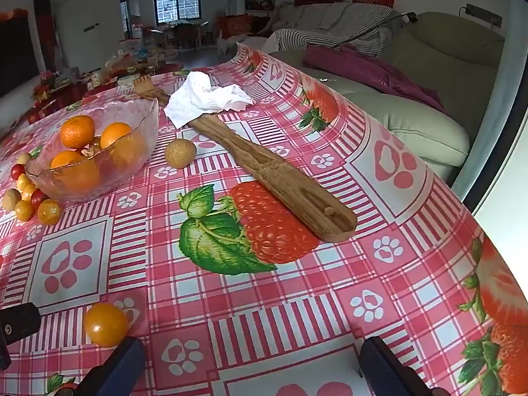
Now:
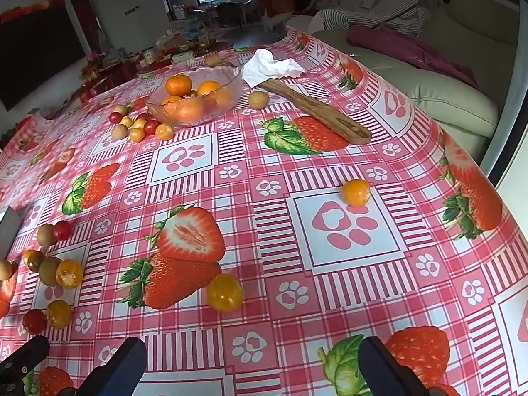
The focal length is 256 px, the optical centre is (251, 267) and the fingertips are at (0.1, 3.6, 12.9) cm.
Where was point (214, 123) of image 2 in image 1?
[114, 195]
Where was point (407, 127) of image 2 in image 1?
[413, 208]
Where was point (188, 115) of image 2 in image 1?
[78, 185]
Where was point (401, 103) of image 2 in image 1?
[408, 166]
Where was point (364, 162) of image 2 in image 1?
[347, 283]
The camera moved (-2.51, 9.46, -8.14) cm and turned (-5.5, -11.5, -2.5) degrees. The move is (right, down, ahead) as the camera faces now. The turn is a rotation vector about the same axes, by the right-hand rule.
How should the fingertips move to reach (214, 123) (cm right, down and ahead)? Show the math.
Same point in image 1: (114, 195)
Lens distortion: too large to triangulate
Depth ≈ 27.3 cm
Right of the camera ≈ -4.5 cm
Down from the camera ≈ -17.4 cm
Offset = (right, down, depth) − fingertips = (-4.5, -17.4, 27.3) − (0.1, 3.6, 12.9) = (-4.6, -21.0, 14.4) cm
Between the fingers? no
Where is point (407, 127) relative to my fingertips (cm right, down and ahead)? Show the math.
Same point in image 1: (413, 208)
Lens distortion: too large to triangulate
Depth ≈ 18.9 cm
Right of the camera ≈ 15.3 cm
Down from the camera ≈ -13.7 cm
Offset = (right, down, depth) − fingertips = (15.3, -13.7, 18.9) − (0.1, 3.6, 12.9) = (15.2, -17.3, 6.0) cm
Between the fingers? no
